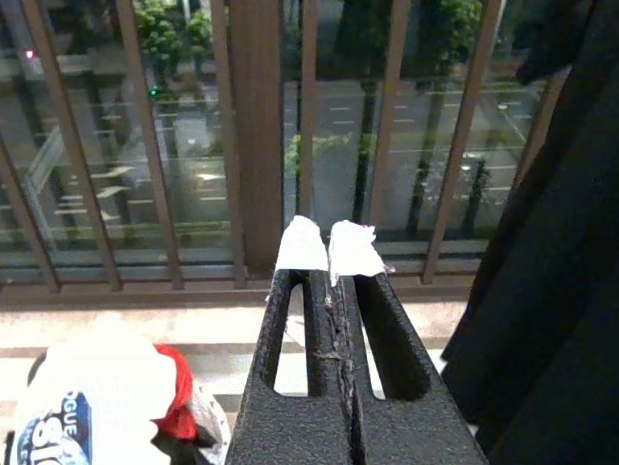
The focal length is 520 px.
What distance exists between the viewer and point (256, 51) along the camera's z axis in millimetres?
765

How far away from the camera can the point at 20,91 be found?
2.603 ft

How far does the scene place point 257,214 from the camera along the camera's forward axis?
38.13 inches

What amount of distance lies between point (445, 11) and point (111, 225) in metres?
0.68

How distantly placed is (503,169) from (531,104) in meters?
0.12

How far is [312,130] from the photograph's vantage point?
0.85m

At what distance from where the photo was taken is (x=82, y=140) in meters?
0.86

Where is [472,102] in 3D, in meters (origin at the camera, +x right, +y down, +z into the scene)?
(0.249, -0.199, 0.834)

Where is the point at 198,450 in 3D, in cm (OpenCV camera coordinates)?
(-17.4, 33.9, 79.9)

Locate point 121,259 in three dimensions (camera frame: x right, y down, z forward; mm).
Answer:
(-376, 54, 1034)

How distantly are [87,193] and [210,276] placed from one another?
29.1 centimetres

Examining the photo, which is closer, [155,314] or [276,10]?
[276,10]

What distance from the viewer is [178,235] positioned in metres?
1.01

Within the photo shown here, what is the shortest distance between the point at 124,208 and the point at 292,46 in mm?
434

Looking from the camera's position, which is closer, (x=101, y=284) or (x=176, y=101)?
(x=176, y=101)

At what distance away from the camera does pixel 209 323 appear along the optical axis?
1.05 metres

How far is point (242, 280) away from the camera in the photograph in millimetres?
1052

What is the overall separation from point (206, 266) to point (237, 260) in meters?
0.07

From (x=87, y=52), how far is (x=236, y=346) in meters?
0.58

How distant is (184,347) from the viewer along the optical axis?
102.5 cm

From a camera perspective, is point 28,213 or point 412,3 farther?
point 28,213
